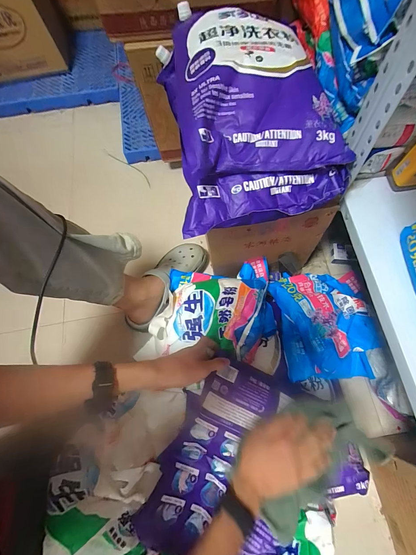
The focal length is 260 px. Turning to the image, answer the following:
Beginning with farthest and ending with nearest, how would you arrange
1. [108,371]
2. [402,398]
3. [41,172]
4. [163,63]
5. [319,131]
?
1. [41,172]
2. [163,63]
3. [402,398]
4. [319,131]
5. [108,371]

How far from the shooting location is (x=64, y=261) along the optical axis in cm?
44.7

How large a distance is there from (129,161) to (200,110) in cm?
62.6

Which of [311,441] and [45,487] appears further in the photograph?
[45,487]

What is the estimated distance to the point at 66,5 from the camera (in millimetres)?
1070

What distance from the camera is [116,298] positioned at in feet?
1.97

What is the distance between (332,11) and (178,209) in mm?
784

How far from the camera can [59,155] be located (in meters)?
1.12

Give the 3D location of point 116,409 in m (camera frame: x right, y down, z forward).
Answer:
(-0.189, 0.284, 0.579)

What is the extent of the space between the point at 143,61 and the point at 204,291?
55.1 centimetres

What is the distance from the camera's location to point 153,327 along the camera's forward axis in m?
0.64

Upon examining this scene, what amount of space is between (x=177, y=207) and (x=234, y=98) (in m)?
0.72

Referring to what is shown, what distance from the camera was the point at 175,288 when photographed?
69.6 centimetres

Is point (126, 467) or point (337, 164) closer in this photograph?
point (337, 164)

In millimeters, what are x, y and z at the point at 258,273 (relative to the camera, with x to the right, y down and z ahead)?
(144, -8, 687)

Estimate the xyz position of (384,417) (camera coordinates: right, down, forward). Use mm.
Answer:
(457, 361, 610)

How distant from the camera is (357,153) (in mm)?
417

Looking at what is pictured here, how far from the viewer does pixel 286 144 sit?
1.409 feet

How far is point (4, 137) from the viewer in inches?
43.01

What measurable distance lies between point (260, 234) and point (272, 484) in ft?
1.47

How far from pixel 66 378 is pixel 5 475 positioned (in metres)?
0.32

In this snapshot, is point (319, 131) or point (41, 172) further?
point (41, 172)

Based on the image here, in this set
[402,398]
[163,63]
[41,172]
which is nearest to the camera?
[402,398]
